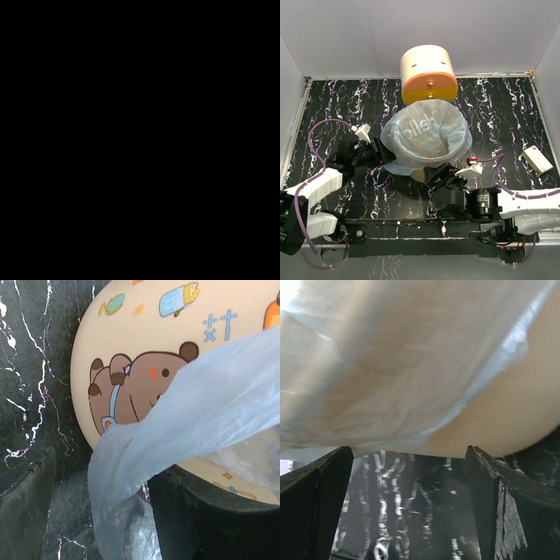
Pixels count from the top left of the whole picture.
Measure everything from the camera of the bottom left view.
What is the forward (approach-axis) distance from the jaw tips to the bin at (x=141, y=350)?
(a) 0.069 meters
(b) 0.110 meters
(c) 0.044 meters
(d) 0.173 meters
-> c
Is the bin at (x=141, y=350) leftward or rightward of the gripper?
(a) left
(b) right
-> b
